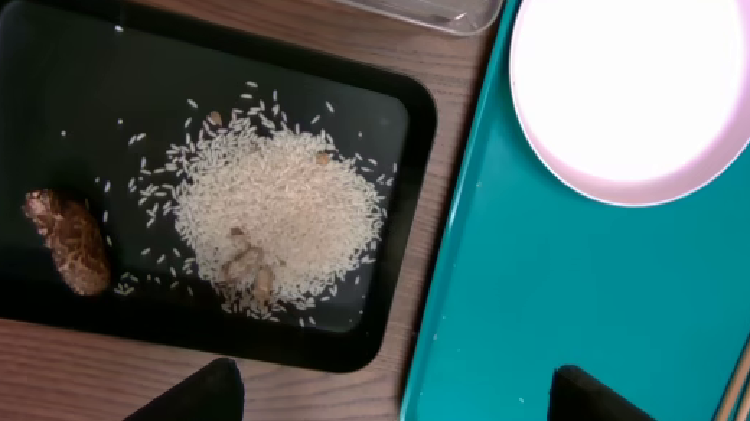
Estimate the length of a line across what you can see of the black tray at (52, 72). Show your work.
Physical size ≈ 20.0 cm
Edges: (137, 338), (190, 19)
Size in the image = √((190 - 137)² + (338 - 19)²) = 323 px
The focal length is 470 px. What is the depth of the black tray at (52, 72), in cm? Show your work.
Depth = focal length · physical size / size in the image = 470 · 20.0 / 323 = 29.1 cm
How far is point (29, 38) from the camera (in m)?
0.27
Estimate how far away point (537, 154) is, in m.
0.31
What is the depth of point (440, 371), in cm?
34.5
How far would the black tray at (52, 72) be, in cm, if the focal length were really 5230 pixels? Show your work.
Depth = focal length · physical size / size in the image = 5230 · 20.0 / 323 = 323.8 cm
